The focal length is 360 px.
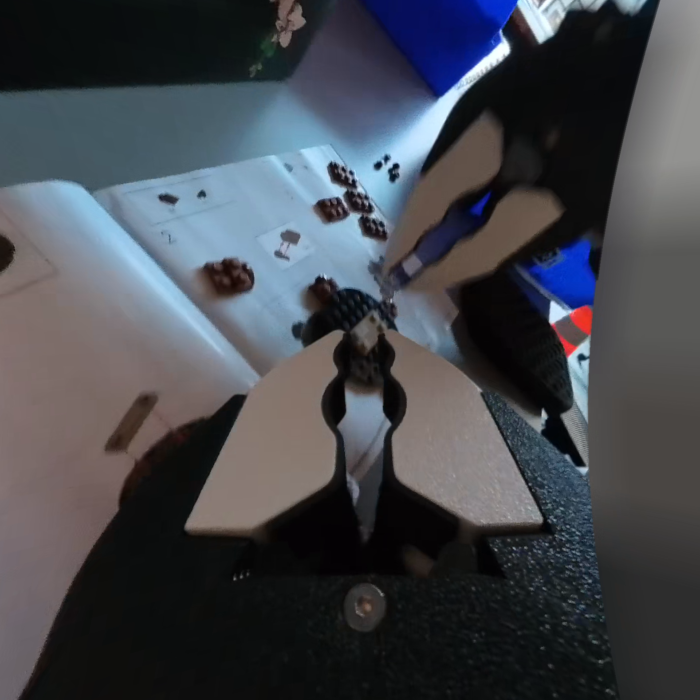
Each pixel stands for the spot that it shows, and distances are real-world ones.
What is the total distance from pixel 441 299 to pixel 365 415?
0.155 metres

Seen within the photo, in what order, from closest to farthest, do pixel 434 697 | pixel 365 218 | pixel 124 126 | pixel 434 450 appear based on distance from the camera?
pixel 434 697
pixel 434 450
pixel 124 126
pixel 365 218

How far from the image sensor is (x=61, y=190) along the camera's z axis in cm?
13.9

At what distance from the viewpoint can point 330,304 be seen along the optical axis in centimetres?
21.2

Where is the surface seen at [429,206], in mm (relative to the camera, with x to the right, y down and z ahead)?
(44, -77, 193)

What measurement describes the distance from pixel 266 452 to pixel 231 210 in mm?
163

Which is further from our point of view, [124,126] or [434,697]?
[124,126]

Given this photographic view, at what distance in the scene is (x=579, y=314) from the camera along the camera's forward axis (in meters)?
1.191

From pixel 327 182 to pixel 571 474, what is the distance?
0.258 metres

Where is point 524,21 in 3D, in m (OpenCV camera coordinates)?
(0.661, -1.231, 1.341)

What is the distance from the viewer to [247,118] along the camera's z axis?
24.0cm

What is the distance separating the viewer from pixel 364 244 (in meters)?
0.270

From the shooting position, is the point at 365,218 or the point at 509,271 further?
the point at 509,271

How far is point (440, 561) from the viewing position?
56 millimetres

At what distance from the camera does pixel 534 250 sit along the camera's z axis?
0.608 feet

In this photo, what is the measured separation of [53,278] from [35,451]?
57mm

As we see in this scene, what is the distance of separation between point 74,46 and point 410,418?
0.202 metres

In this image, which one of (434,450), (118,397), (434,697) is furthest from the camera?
(118,397)

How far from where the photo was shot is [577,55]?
0.156 metres

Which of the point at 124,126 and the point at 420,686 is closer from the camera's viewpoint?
the point at 420,686

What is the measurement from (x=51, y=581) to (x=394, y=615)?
0.108 m

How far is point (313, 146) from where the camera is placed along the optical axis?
278 mm

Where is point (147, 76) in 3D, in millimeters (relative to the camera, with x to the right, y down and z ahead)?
(-103, -141, 193)
